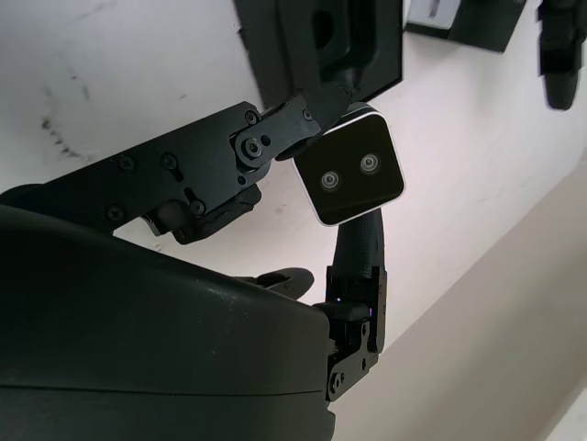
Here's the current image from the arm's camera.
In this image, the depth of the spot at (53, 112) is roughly 0.159m.
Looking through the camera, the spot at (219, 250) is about 0.260m away.
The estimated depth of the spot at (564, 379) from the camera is 0.596m.
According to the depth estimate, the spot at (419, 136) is 0.337m from the camera.
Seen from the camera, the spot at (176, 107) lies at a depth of 0.190m.
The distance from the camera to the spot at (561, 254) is 0.677m.
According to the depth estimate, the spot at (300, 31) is 0.169m from the camera.
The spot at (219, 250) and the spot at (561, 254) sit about 0.694m from each other.
